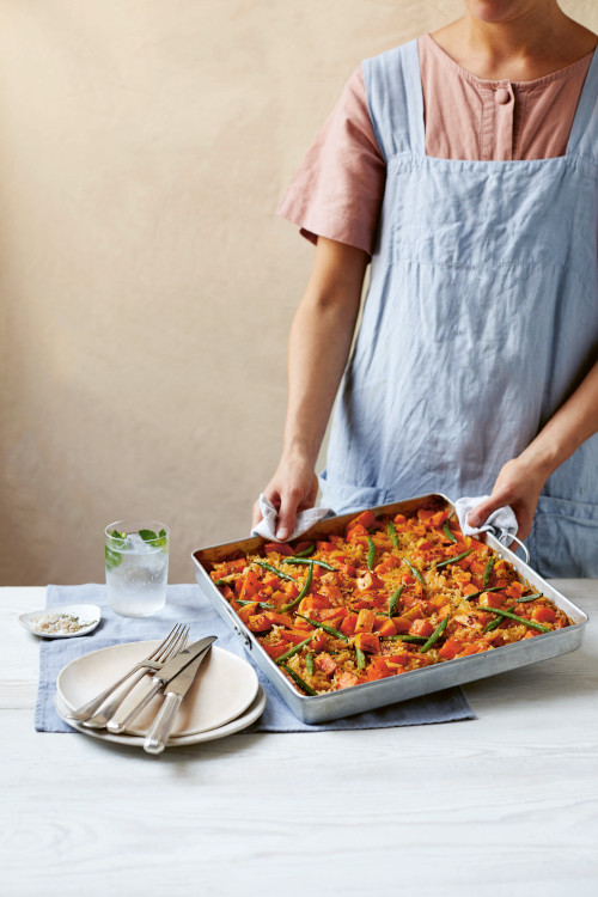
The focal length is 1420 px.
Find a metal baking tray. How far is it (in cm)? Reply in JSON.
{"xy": [404, 679], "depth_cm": 158.8}
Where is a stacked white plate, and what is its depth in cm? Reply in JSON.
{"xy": [197, 711], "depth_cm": 158.0}
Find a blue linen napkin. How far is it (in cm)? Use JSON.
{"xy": [211, 626], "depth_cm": 182.2}
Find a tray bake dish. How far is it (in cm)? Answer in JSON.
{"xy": [384, 606], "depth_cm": 175.5}
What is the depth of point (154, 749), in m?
1.487
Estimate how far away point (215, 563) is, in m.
1.896
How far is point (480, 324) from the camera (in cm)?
220.3
